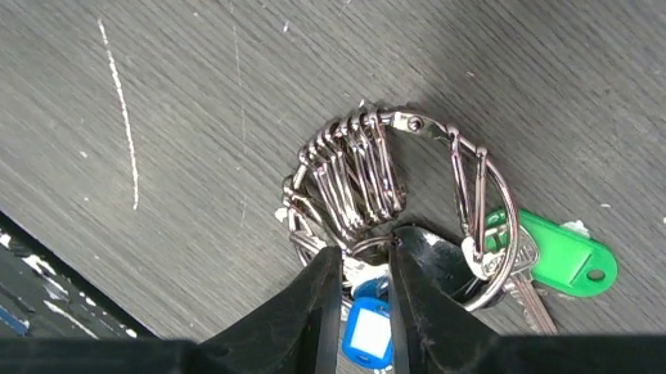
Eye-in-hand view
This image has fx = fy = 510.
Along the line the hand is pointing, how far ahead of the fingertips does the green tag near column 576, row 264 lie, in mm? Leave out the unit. 12
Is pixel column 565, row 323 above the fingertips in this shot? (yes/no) No
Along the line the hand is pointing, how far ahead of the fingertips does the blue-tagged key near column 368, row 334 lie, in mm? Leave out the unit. 7
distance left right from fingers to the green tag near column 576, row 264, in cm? right: 7.3
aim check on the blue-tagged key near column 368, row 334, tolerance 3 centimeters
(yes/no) No
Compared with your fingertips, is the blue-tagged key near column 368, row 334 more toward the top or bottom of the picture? Bottom
